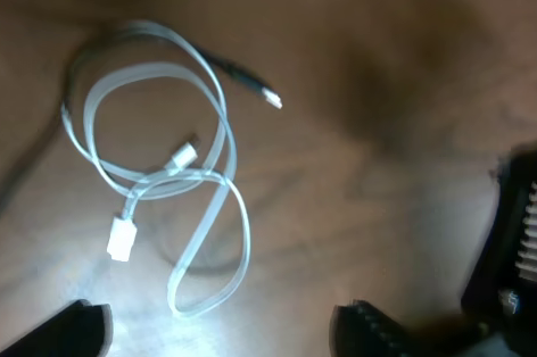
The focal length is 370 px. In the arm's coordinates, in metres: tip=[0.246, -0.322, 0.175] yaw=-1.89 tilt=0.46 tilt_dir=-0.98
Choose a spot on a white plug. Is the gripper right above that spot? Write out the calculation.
White plug: at (122, 235)
Going straight down, the gripper lands at: (147, 214)
Offset right in the image ~ -0.018 m
Offset up in the image ~ -0.015 m
Image right, in the arm's axes = (cos(yaw), sin(yaw)) = (cos(-1.89), sin(-1.89)) = (-0.314, -0.949)
Image up, in the arm's axes = (-sin(yaw), cos(yaw)) = (0.949, -0.314)
Move = offset right * image right + offset up * image up = -0.018 * (-0.314, -0.949) + (-0.015) * (0.949, -0.314) = (-0.009, 0.022) m
Goal = tip + move = (0.246, -0.322) + (-0.009, 0.022) = (0.237, -0.300) m
Distance to move = sqrt((-0.009)**2 + 0.022**2) = 0.024 m
Lined up (within 0.02 m)? 0.024 >= 0.02, so no
